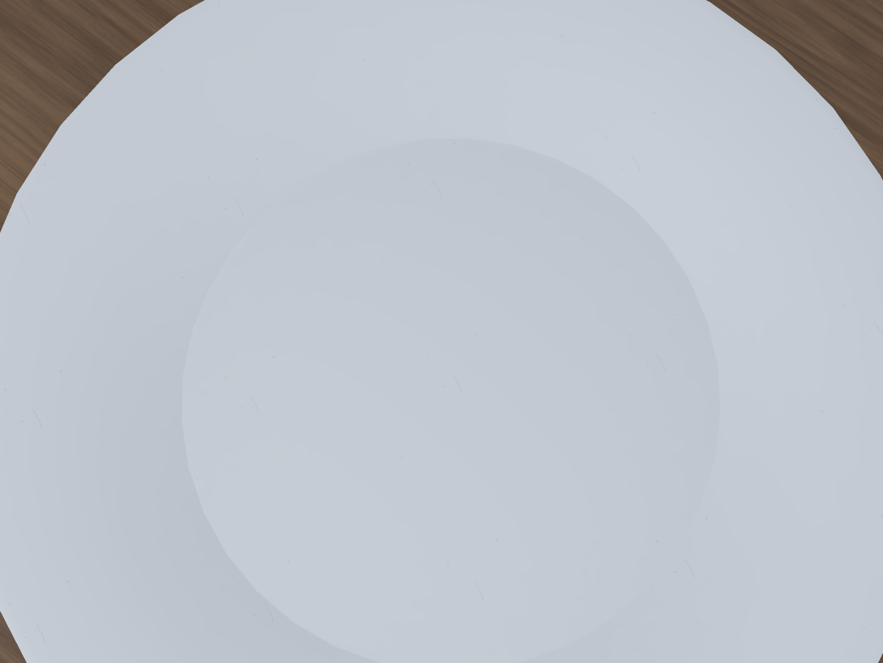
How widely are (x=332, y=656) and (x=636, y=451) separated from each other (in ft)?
0.29

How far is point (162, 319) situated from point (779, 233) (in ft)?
0.51

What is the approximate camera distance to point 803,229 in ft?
1.11

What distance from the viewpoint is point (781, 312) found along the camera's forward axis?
33.8cm

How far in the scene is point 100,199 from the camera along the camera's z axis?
0.34 m

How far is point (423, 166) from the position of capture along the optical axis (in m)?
0.35

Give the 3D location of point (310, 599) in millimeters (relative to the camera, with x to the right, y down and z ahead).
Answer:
(-32, 65, 333)

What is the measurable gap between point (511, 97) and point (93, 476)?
0.14 meters

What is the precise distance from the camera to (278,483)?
0.34 m

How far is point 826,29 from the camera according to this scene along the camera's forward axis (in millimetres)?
363

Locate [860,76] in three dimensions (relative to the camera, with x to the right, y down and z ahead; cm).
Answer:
(11.0, -6.7, 36.0)

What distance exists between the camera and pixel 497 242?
1.147 feet

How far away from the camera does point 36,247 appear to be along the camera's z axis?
339 mm

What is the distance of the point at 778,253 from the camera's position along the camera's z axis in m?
0.34

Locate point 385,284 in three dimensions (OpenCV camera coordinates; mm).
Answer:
(-14, -12, 348)

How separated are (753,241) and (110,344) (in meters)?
0.16

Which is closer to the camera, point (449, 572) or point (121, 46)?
point (449, 572)

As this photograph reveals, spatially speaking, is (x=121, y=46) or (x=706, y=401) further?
(x=121, y=46)

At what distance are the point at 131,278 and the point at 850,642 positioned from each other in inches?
7.58

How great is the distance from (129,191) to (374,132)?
0.06 metres
